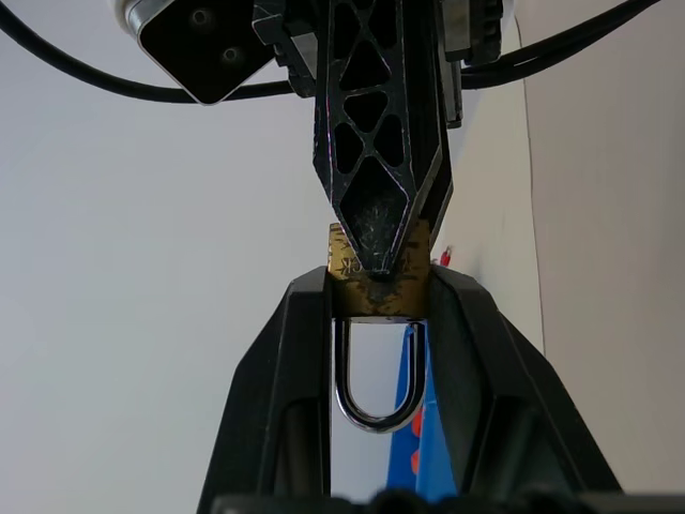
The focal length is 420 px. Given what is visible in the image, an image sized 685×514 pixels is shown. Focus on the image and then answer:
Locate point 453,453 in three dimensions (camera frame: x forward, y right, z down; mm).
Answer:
(73, 19, 34)

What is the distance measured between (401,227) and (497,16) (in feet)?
0.216

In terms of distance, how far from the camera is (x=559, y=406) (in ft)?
0.200

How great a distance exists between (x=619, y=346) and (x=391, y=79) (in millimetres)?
250

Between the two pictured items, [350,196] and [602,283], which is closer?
[350,196]

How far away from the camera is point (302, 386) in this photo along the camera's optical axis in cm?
6.2

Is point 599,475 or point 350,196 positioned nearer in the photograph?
point 599,475

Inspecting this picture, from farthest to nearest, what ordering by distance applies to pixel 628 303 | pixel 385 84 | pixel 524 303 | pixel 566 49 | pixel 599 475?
pixel 524 303, pixel 628 303, pixel 566 49, pixel 385 84, pixel 599 475

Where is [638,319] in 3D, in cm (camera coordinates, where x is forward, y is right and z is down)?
(24.1, 17.1, 3.6)

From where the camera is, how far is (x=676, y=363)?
20.9 cm

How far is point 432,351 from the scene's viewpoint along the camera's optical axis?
0.087 metres

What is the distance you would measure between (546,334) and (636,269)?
123mm

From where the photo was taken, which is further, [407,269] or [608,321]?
[608,321]

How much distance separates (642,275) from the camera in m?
0.243

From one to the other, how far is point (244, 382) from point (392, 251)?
41 mm

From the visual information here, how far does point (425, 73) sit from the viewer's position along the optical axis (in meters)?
0.084

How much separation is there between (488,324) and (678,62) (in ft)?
0.890

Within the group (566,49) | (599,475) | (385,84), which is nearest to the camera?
(599,475)

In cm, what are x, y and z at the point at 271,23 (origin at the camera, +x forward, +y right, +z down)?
(10.6, -1.8, -6.0)

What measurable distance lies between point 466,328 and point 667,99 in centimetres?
26.5

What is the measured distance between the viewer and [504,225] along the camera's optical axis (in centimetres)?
50.2

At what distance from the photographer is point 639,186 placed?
256 millimetres

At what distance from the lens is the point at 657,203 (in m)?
0.238
